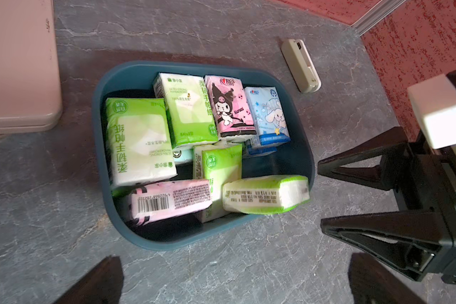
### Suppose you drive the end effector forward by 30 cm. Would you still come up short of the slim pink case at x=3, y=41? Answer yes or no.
No.

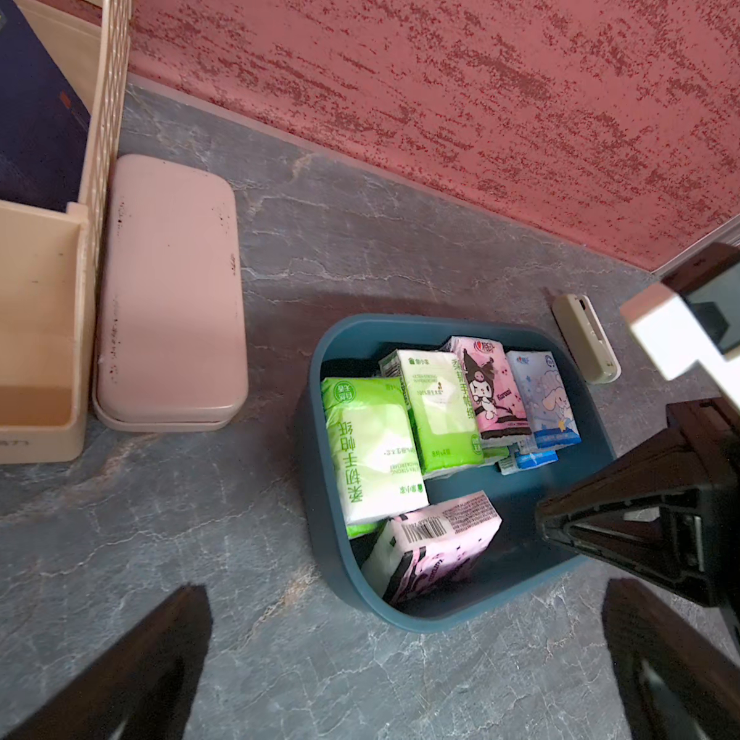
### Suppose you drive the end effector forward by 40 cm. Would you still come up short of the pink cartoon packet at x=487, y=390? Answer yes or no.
No.

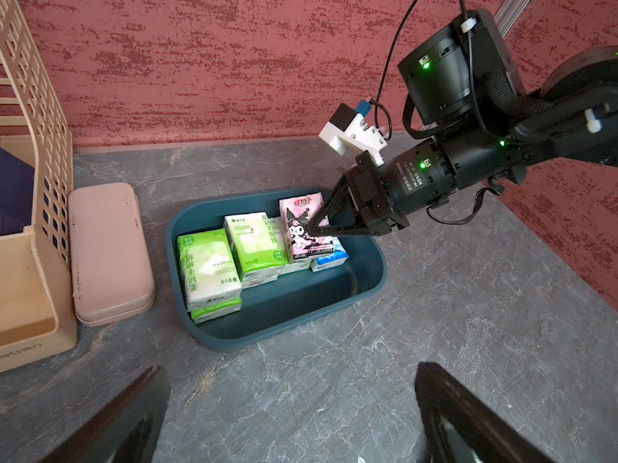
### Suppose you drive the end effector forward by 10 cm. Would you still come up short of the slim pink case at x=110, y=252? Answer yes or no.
Yes.

